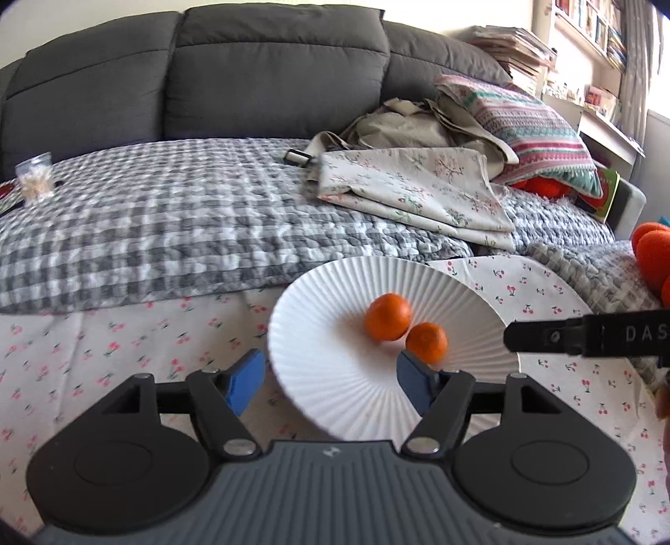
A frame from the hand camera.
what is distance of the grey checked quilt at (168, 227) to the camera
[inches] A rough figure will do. 12 in.
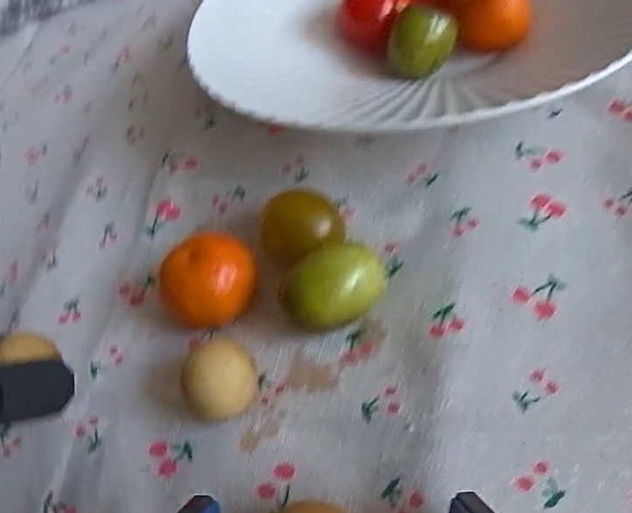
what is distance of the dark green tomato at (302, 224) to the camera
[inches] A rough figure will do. 9 in.
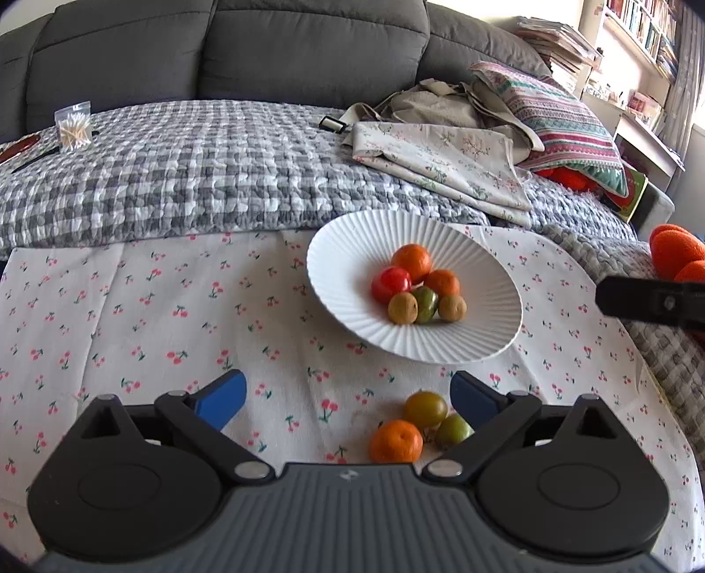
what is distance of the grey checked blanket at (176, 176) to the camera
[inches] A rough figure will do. 13 in.
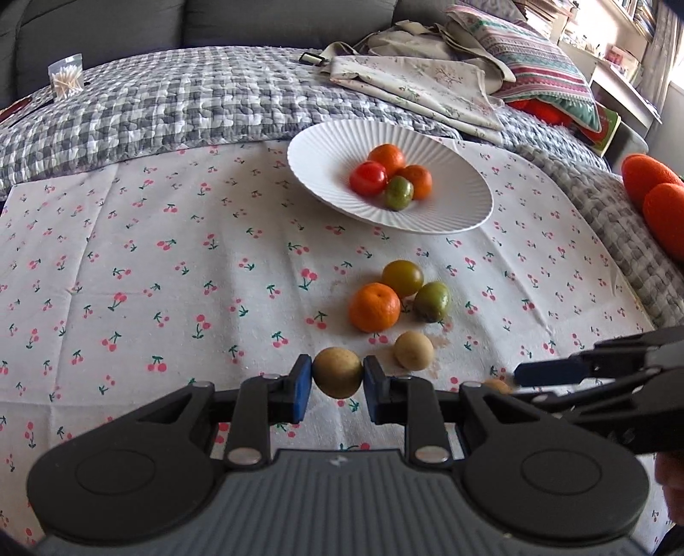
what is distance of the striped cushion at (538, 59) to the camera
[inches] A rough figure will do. 19 in.
